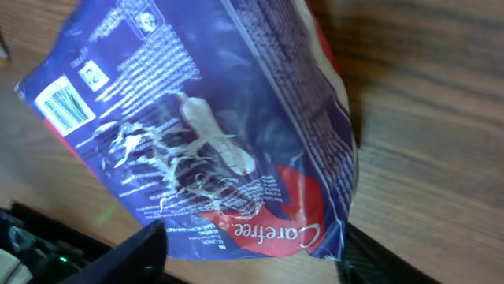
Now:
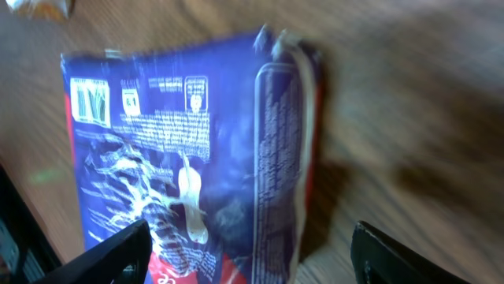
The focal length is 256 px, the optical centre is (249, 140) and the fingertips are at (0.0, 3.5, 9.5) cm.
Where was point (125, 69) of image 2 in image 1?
[65, 48]
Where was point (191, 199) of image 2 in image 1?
[211, 129]
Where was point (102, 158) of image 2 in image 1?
[112, 152]
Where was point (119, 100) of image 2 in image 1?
[81, 82]
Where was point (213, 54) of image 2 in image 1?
out of view
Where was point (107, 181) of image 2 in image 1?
[130, 171]
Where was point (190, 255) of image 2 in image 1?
[249, 192]
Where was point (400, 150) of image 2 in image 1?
out of view
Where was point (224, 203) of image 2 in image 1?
[242, 110]
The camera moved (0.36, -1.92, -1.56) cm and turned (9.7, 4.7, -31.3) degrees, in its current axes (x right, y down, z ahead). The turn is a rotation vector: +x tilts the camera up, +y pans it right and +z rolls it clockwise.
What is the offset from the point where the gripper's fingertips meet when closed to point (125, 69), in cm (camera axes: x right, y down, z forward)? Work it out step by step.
Match in image 1: (65, 48)
Lens distortion: small
Without the rotation = (65, 48) rotated by (-9.7, -4.7, 31.3) degrees = (111, 5)
Shift in y = 5 - 69 = -64 px
Pixels from centre = 5 - 140 = -135 px
Depth = (focal length * move down - pixels from centre * move ahead) / shift = (256 * (-1.92) - (-135) * (-1.56)) / (-64) = (-491.52 - 210.6) / (-64) = -702.12 / (-64) = 11.0 cm
Right of the camera = (x - centre x) * depth / focal length = (125 - 249) * 11.0 / 256 = -5.3 cm
Down from the camera = (y - centre y) * depth / focal length = (69 - 140) * 11.0 / 256 = -3.1 cm
Offset = (right, down, depth) - fingertips = (-5.3, -3.1, 11.0) - (0.0, 3.5, 9.5) = (-5.3, -6.6, 1.5) cm
Would the fingertips close on that exact spot? no
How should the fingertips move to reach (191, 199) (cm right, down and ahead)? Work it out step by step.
Match in image 1: (211, 129)
Lens distortion: small
Without the rotation = (211, 129) rotated by (-9.7, -4.7, 31.3) degrees = (190, 146)
Shift in y = 146 - 199 = -53 px
Pixels from centre = 146 - 140 = 6 px
Depth = (focal length * move down - pixels from centre * move ahead) / shift = (256 * (-1.92) - 6 * (-1.56)) / (-53) = (-491.52 - (-9.36)) / (-53) = -482.16 / (-53) = 9.1 cm
Right of the camera = (x - centre x) * depth / focal length = (191 - 249) * 9.1 / 256 = -2.1 cm
Down from the camera = (y - centre y) * depth / focal length = (199 - 140) * 9.1 / 256 = 2.1 cm
Offset = (right, down, depth) - fingertips = (-2.1, 2.1, 9.1) - (0.0, 3.5, 9.5) = (-2.1, -1.4, -0.4) cm
Would the fingertips close on that exact spot? maybe
